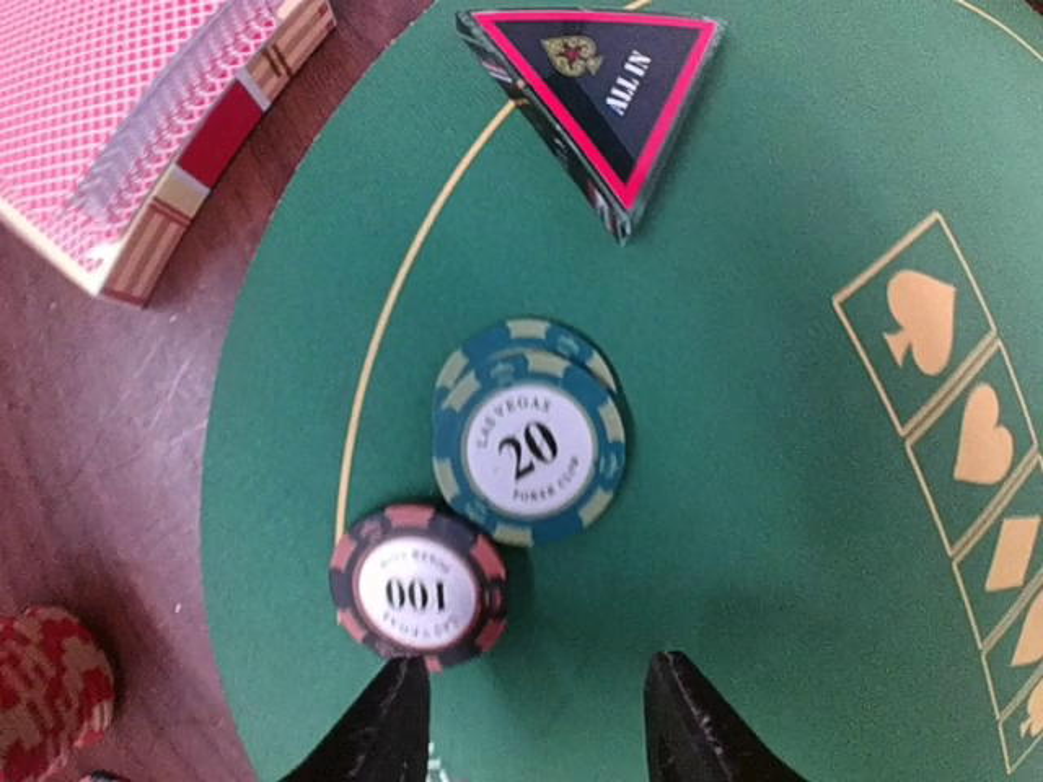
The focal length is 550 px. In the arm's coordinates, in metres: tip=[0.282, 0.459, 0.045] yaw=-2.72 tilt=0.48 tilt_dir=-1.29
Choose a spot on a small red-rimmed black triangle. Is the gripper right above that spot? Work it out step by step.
Small red-rimmed black triangle: pixel (603, 80)
Spot straight below the gripper: (529, 633)
Error right in the picture ~ 0.018 m
Error up in the picture ~ 0.125 m
Picture right, in the arm's axes = (cos(yaw), sin(yaw)) = (cos(-2.72), sin(-2.72)) = (-0.912, -0.409)
Picture up, in the arm's axes = (-sin(yaw), cos(yaw)) = (0.409, -0.912)
Move = error right * picture right + error up * picture up = 0.018 * (-0.912, -0.409) + 0.125 * (0.409, -0.912) = (0.035, -0.121) m
New position = tip + move = (0.282, 0.459) + (0.035, -0.121) = (0.317, 0.338) m
Distance to move = sqrt(0.035**2 + (-0.121)**2) = 0.126 m
Lined up (within 0.02 m)? 0.126 >= 0.02, so no
